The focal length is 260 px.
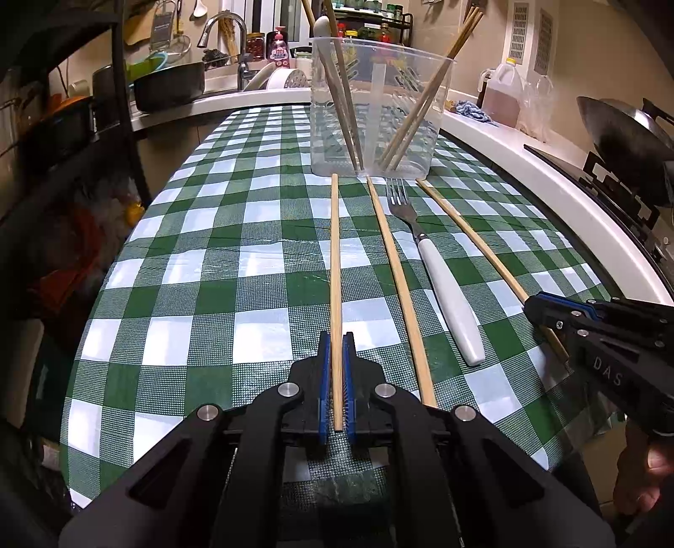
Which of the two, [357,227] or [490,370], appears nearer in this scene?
[490,370]

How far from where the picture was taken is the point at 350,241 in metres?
0.190

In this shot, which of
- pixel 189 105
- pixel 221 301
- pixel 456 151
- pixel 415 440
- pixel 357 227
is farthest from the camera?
pixel 189 105

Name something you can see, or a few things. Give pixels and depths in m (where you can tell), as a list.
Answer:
- sink faucet [243,44]
- white-handled fork [442,282]: 0.153 m
- green-checked tabletop [210,295]: 0.145 m
- clear plastic container [379,110]
- loose chopstick [398,287]: 0.155 m
- wok [623,126]

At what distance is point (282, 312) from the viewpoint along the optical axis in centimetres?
14.2

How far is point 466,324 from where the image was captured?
5.13 inches

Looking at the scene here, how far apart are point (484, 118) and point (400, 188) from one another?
0.466m

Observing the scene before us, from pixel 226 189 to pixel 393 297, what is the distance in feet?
0.649

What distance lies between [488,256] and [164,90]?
2.470ft

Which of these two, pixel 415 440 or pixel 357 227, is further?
pixel 357 227

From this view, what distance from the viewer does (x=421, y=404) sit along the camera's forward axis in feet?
0.232

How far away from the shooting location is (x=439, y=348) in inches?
5.10

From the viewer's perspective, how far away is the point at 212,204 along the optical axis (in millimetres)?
218

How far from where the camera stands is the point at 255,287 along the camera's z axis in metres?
0.153

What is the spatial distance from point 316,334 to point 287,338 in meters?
0.016

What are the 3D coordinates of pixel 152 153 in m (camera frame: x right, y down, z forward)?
(-0.563, -0.365, 0.574)

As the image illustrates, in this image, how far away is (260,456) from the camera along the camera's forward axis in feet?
0.162

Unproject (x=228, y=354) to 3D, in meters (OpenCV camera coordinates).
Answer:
(-0.056, 0.041, 0.120)
